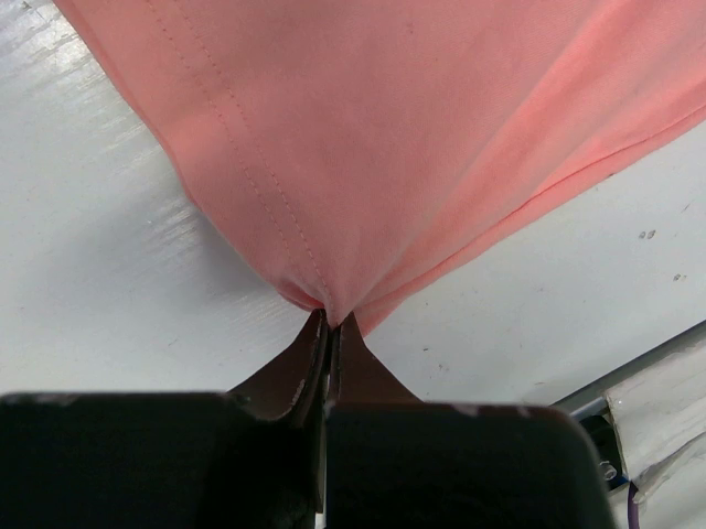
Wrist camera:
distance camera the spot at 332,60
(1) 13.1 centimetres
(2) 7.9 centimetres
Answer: 1
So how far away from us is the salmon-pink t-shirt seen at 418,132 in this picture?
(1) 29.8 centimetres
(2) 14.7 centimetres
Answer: 2
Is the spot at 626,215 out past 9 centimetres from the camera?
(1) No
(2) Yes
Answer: 2
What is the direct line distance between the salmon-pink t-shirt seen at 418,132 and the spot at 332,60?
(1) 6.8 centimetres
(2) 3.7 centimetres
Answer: 2
